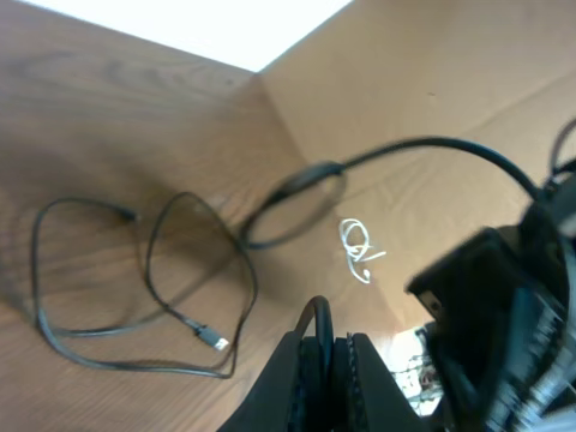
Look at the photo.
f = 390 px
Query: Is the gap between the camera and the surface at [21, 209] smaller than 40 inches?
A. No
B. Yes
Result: B. Yes
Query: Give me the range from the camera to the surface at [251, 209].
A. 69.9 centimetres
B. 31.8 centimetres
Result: A. 69.9 centimetres
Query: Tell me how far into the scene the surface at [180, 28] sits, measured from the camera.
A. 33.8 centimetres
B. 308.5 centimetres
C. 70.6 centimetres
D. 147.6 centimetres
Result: C. 70.6 centimetres
